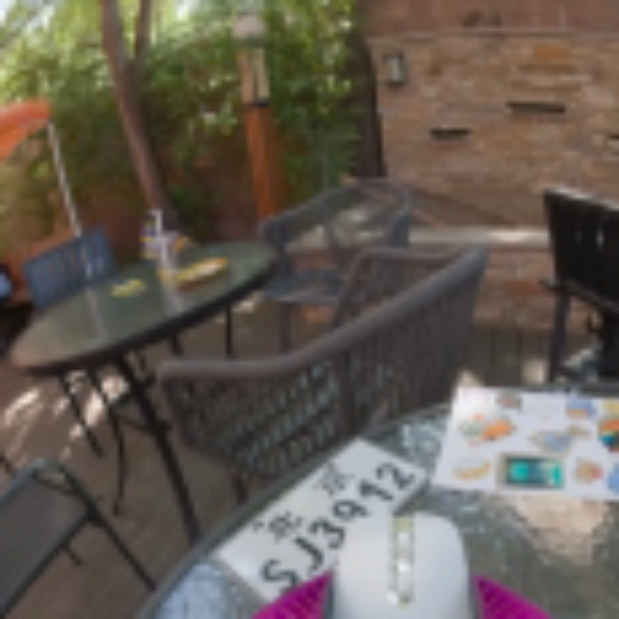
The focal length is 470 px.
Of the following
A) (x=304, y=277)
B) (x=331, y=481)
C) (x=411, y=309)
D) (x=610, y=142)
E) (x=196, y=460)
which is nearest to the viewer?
(x=331, y=481)

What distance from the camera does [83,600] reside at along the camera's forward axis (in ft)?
3.686

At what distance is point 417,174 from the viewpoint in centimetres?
383.4

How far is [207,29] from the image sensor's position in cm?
339.9

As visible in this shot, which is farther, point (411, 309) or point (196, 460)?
point (196, 460)

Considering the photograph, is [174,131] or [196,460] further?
[174,131]

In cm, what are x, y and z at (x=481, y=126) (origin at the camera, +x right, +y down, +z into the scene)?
(130.0, -155.3, 346.1)

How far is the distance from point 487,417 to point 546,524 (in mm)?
146

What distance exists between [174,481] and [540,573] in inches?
43.27

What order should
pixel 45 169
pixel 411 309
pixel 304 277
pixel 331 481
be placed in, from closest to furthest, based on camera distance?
pixel 331 481 < pixel 411 309 < pixel 304 277 < pixel 45 169

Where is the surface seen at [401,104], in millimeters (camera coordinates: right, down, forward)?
(674, -1750, 3647)

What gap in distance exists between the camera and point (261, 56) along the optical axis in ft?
9.820

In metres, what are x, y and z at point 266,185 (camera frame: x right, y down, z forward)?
(-0.329, -0.895, 3.304)

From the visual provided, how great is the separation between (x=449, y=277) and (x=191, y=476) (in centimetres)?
127.5

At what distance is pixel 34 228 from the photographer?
4533mm

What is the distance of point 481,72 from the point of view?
3.286m

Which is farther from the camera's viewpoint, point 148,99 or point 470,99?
point 148,99

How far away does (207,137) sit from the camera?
12.701 ft

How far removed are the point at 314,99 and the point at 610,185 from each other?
2.407 metres

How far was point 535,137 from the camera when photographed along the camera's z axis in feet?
10.851

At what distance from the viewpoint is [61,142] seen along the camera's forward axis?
160.28 inches

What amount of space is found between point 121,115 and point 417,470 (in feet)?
14.156

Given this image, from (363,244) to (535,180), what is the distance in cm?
214.2
